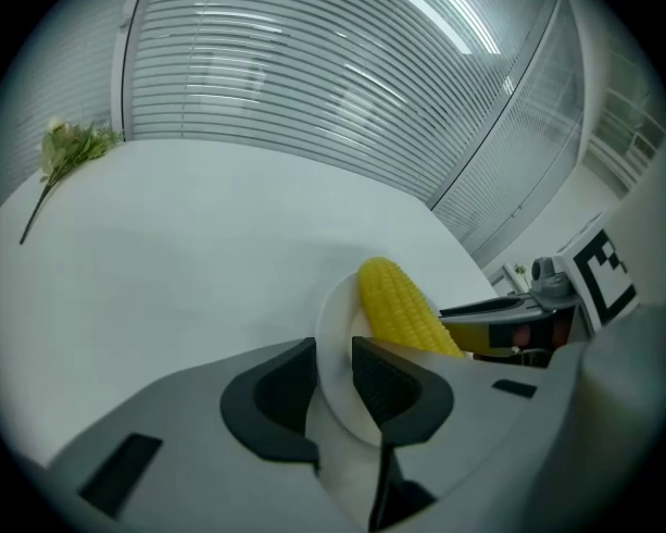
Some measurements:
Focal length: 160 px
<question>Of pixel (209, 277) and pixel (410, 364), which has the smaller depth?</question>
<answer>pixel (410, 364)</answer>
<question>Is pixel (419, 274) more than 40 cm from where the picture was taken?</question>
<answer>no</answer>
<question>Pixel (430, 176) or pixel (246, 332): which one is farther away from the camera?</question>
<answer>pixel (430, 176)</answer>
<question>Pixel (250, 234) — depth in centimetres?</question>
<answer>15.1 cm</answer>
